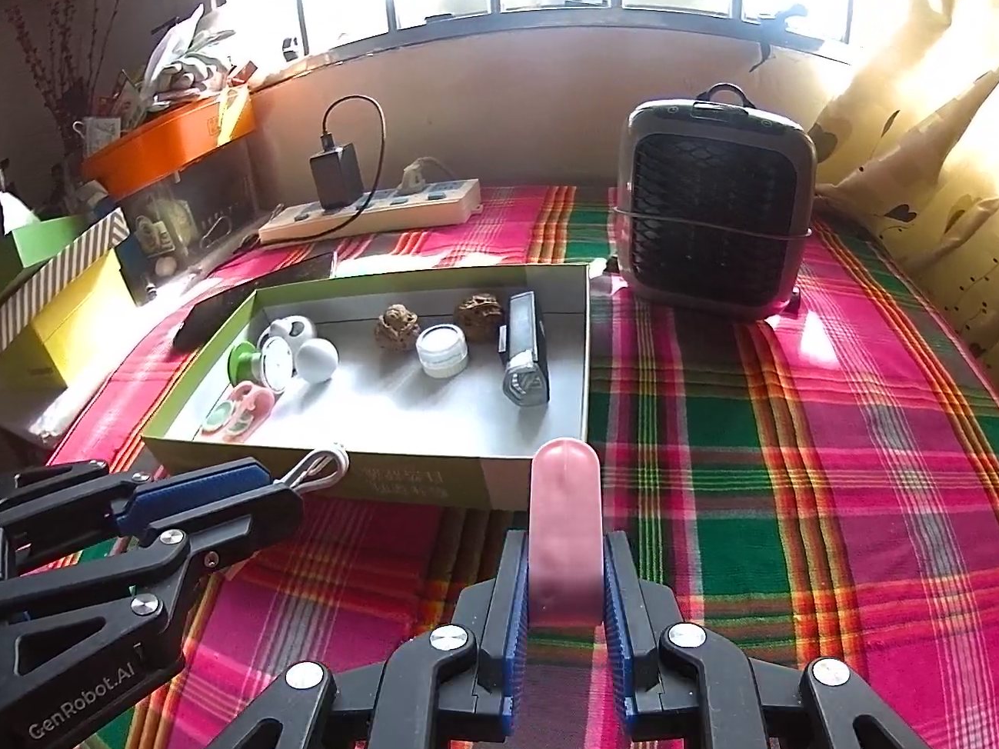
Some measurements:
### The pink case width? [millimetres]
The real-world width of the pink case is close to 17 millimeters.

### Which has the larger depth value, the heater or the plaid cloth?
Depth comparison of the heater and the plaid cloth: the farther is the heater.

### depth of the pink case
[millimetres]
In camera coordinates, the pink case has a depth of 110 millimeters.

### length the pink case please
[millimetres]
The longest side of the pink case is approximately 47 millimeters.

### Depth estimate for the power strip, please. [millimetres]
The distance from the camera to the power strip is 411 millimeters.

